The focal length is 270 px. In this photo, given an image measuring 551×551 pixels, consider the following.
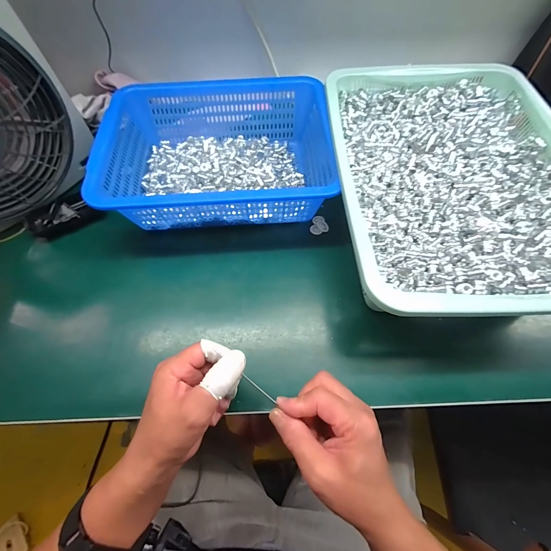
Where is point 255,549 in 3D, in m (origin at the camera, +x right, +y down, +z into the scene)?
(-0.027, 0.385, 0.386)

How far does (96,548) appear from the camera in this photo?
0.731 feet

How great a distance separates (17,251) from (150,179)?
240 mm

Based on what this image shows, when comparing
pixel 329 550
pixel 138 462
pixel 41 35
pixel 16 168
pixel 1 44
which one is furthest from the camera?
pixel 41 35

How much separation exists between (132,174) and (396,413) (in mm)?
632

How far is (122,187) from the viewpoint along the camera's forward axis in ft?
1.37

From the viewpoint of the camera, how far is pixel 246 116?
513mm

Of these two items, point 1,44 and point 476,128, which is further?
point 476,128

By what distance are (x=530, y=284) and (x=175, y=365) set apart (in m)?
0.37

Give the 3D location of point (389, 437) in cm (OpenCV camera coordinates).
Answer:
(21.1, 30.0, 50.7)

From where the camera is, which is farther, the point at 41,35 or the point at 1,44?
the point at 41,35

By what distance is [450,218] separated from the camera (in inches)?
13.85

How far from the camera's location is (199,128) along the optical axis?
1.702 ft

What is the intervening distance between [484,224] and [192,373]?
390mm

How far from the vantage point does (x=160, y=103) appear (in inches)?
18.97

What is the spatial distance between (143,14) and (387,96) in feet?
1.50

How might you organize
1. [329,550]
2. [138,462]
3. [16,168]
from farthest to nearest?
[16,168] > [329,550] > [138,462]

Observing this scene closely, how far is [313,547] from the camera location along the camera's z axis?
390mm

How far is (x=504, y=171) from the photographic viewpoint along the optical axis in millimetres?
399

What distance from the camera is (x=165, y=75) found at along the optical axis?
59.4 cm

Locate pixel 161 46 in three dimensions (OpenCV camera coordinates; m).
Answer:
(-0.227, -0.457, 0.548)

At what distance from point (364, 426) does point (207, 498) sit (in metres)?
0.39

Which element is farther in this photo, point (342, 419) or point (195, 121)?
point (195, 121)
